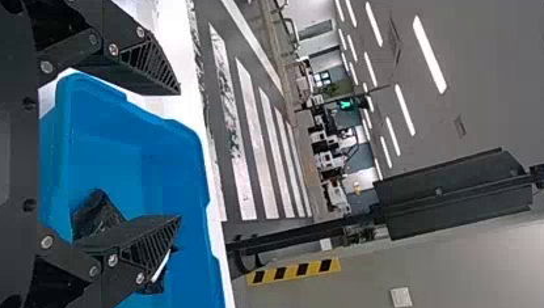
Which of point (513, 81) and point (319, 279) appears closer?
point (319, 279)

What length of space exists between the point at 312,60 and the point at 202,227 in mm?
8501

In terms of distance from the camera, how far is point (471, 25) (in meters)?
3.044

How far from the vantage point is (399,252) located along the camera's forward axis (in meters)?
2.091

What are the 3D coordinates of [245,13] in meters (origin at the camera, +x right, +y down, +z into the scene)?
(-0.502, -2.703, 5.459)

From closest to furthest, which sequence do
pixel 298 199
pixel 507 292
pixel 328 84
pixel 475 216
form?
pixel 475 216, pixel 507 292, pixel 298 199, pixel 328 84

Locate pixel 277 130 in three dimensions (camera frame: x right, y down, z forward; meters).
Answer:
(0.101, -0.442, 5.341)

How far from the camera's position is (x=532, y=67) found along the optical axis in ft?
7.699

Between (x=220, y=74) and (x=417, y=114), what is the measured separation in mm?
4247

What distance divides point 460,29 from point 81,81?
4061 millimetres

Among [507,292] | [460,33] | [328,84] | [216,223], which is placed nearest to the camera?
[216,223]

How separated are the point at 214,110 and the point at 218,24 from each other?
1.489m

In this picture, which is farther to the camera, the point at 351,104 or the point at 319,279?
the point at 351,104

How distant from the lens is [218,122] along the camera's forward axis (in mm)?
2737

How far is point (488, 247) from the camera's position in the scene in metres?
1.927

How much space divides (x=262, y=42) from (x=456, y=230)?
18.115 feet

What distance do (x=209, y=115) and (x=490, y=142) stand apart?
3.219 m

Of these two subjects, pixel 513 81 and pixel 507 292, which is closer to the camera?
pixel 507 292

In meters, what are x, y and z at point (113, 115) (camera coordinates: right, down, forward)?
(-0.191, -0.046, 0.344)

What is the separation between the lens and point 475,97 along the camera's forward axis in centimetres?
336.1

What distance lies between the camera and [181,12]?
74.1cm

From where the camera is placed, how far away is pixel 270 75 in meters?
6.225

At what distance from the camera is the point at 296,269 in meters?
2.301
